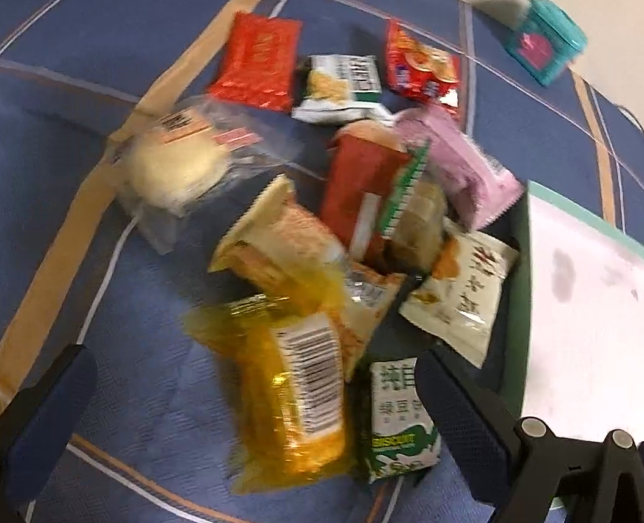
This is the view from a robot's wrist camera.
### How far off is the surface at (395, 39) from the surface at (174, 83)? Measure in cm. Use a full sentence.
The surface at (395, 39) lies at a distance from the surface at (174, 83) of about 18.0 cm.

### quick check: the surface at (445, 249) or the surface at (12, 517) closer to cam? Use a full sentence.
Between the surface at (12, 517) and the surface at (445, 249), the nearer to the camera turns out to be the surface at (12, 517).

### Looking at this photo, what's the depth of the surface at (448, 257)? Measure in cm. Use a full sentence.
The camera is separated from the surface at (448, 257) by 22.5 cm.

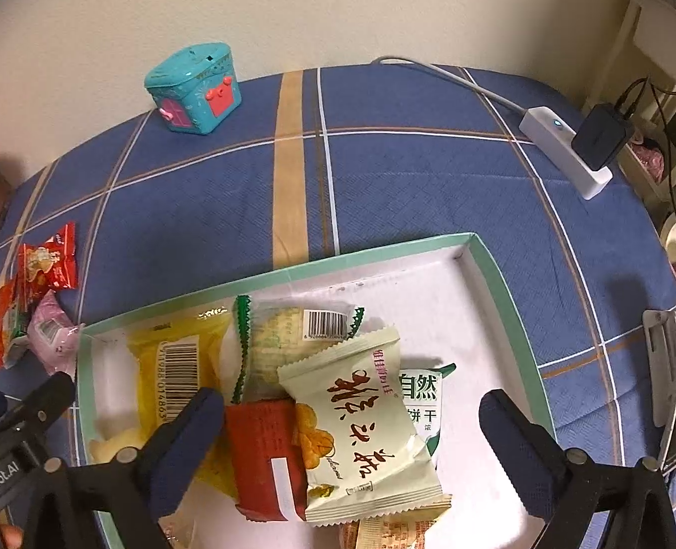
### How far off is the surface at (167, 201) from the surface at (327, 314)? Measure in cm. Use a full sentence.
The surface at (167, 201) lies at a distance from the surface at (327, 314) of about 18.8 cm.

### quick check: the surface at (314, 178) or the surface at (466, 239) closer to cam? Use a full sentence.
Between the surface at (466, 239) and the surface at (314, 178), the nearer to the camera turns out to be the surface at (466, 239).

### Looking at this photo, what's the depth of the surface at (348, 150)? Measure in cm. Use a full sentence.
The camera is separated from the surface at (348, 150) by 25.4 cm.

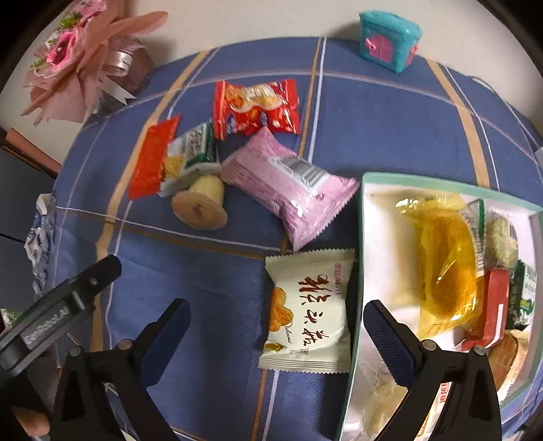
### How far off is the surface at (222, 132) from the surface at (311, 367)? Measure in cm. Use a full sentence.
The surface at (222, 132) lies at a distance from the surface at (311, 367) of about 20.5 cm.

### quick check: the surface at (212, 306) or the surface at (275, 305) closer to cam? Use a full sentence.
Between the surface at (275, 305) and the surface at (212, 306), the nearer to the camera turns out to be the surface at (275, 305).

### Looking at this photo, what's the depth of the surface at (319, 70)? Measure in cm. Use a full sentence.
The camera is separated from the surface at (319, 70) by 20.0 cm.

